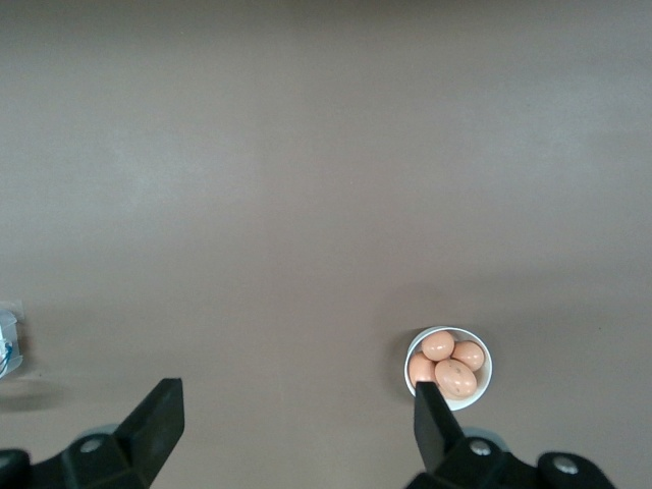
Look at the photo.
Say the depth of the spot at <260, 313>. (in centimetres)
Roughly 58 centimetres.

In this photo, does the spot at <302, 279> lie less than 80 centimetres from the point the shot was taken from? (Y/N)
Y.

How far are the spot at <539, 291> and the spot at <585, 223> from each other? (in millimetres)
Roughly 116 millimetres.

